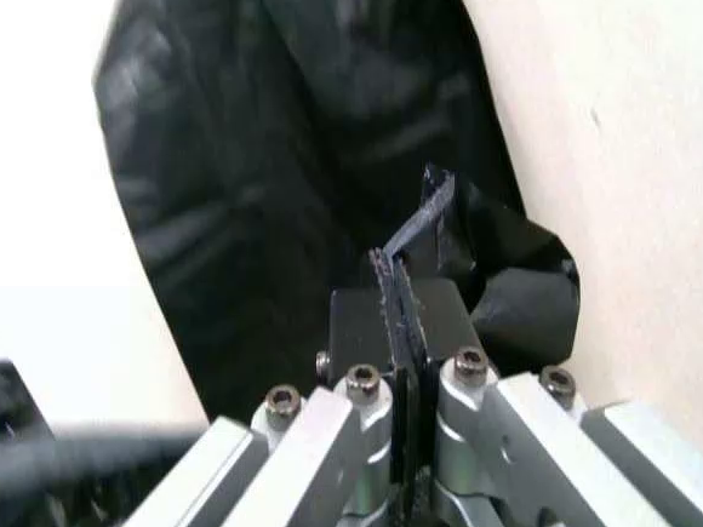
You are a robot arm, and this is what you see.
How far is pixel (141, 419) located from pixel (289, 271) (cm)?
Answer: That's roughly 33.1 cm.
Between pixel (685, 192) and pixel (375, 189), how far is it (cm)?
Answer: 24.6 cm
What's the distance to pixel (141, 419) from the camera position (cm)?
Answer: Its depth is about 53.3 cm.
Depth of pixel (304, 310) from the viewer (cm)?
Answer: Somewhere near 36.8 cm.
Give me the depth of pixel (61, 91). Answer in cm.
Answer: Depth: 42.8 cm.
